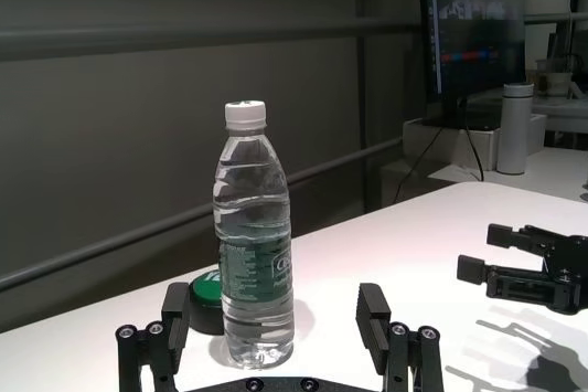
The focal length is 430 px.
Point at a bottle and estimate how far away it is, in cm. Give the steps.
Position in the image: (250, 194)
Endpoints: (243, 102), (263, 366)
Size in pixels = √((263 − 243)² + (366 − 102)²) = 265 px
Actual size ≈ 22.3 cm
Depth = focal length × actual size / size in pixels = 430 × 22.3 / 265 = 36.2 cm
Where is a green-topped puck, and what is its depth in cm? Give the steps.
Position in the image: (204, 289)
Endpoints: (203, 273), (207, 334)
Size in pixels = √((207 − 203)² + (334 − 273)²) = 61 px
Actual size ≈ 6.3 cm
Depth = focal length × actual size / size in pixels = 430 × 6.3 / 61 = 44.4 cm
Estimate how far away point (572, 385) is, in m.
0.327
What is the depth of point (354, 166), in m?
1.444
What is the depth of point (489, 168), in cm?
108.2
